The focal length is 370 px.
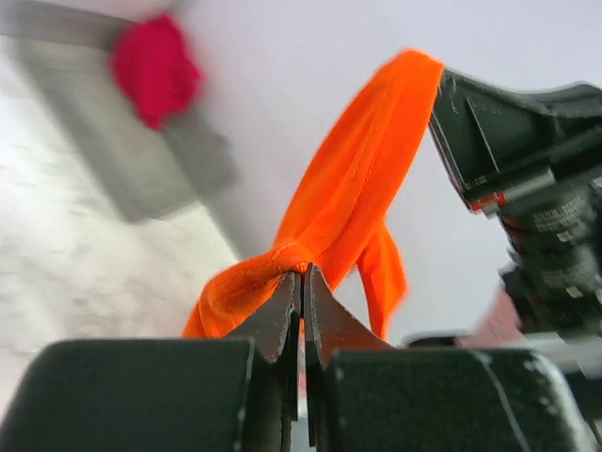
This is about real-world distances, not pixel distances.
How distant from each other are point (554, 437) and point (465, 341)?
500mm

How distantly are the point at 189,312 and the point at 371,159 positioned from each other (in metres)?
0.60

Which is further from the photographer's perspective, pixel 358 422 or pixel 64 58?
pixel 64 58

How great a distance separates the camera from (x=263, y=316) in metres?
0.09

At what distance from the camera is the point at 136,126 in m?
0.79

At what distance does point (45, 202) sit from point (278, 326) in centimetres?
63.4

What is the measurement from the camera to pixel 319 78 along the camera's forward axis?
73.4cm

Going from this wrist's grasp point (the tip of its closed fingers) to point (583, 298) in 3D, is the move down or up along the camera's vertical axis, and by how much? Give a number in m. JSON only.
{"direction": "down", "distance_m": 0.035}

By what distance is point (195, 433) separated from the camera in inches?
1.13

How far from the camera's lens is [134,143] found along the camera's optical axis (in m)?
0.76

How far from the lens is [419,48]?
653mm

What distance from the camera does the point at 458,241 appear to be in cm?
73.7

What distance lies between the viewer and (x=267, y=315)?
3.63 inches

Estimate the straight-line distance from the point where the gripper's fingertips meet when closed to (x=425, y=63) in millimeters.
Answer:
142

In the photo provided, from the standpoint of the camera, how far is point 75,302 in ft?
1.78

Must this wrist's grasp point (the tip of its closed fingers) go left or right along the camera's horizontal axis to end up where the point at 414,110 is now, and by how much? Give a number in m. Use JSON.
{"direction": "right", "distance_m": 0.060}

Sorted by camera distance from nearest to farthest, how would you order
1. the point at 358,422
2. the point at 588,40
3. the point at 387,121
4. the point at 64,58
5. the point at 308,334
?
the point at 358,422 < the point at 308,334 < the point at 387,121 < the point at 588,40 < the point at 64,58

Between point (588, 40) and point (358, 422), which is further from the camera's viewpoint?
point (588, 40)

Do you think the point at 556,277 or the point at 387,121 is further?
the point at 556,277

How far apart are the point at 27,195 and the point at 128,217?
15.9 cm

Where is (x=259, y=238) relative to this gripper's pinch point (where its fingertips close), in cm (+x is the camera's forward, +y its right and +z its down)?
(75.5, -11.4, 0.8)

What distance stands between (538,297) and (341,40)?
23.10 inches

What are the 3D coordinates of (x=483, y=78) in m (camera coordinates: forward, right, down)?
(0.632, 0.306, -0.258)

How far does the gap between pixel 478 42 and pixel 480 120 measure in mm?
512

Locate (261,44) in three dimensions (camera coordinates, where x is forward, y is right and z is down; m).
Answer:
(0.756, -0.091, -0.378)

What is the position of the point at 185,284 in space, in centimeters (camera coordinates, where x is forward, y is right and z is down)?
(71.6, -23.5, 11.1)

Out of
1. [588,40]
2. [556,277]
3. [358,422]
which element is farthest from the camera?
[588,40]
